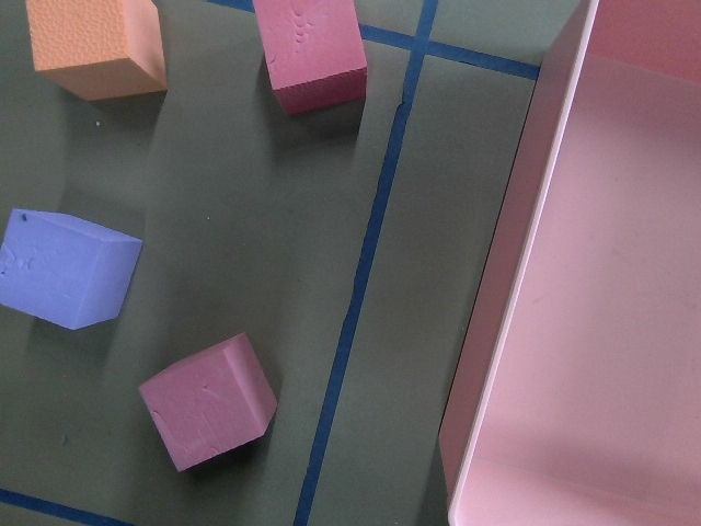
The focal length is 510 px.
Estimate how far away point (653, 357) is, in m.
0.364
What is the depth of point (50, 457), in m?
0.377
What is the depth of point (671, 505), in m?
0.367
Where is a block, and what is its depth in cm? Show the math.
Location: (99, 48)
Edges: (33, 50), (162, 50)
Span in the image = 162 - 33 = 129 px
True span ~ 8.1 cm
Distance from the camera = focal length * true span / span in the image = 510 * 8.1 / 129 = 32.0 cm
